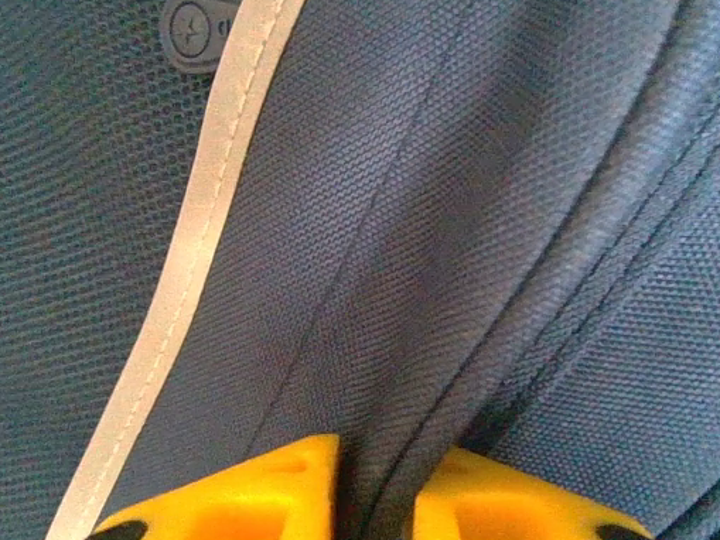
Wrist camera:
[request] For this image, determine the depth of pixel (703, 506). (in cm) Leave out the unit.
[reply] 8.4
[request] Pixel (55, 499) is how far from the camera? (in cm) Leave out the unit.
[reply] 11.9
[request] Tell me the distance from the viewpoint to pixel (556, 479). (in cm) Leave out the unit.
[reply] 8.5
[request] is pixel (150, 414) nearer to camera compared to pixel (202, 506)
[reply] no
[request] What distance is pixel (536, 170) from the camera at? (in cm) Leave out the unit.
[reply] 6.7
[request] What's the camera's distance to pixel (375, 133)? (in cm) Leave out the unit.
[reply] 8.2
[request] Estimate, in the real 3D scene, the distance from pixel (556, 479) to pixel (150, 414). (in cm) Leave out the unit.
[reply] 7.6
[request] Any idea how far pixel (55, 499) is from pixel (703, 506)? (in cm) Leave out the unit.
[reply] 12.2
